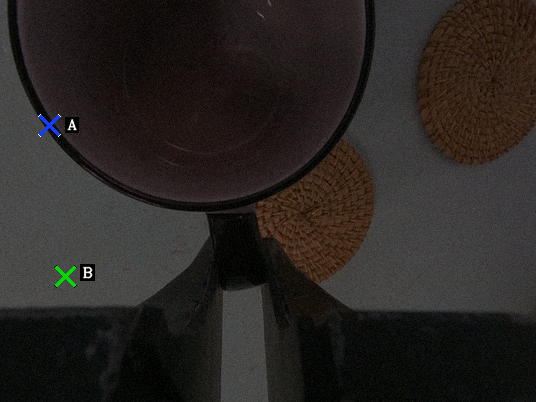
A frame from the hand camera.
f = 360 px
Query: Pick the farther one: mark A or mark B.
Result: That's mark B.
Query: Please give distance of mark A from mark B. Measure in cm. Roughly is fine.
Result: It comes to 12 cm.
